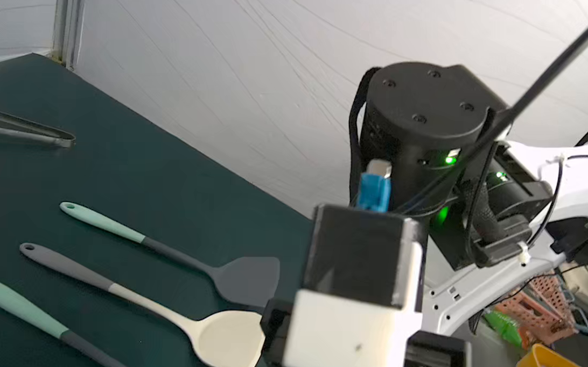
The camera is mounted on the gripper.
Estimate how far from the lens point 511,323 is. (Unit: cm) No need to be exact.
78cm
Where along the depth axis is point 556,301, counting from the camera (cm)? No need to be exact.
88cm
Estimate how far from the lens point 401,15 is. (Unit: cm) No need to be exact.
59cm
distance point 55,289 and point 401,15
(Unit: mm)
607mm
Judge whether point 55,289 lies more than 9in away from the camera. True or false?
true
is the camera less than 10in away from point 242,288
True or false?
false
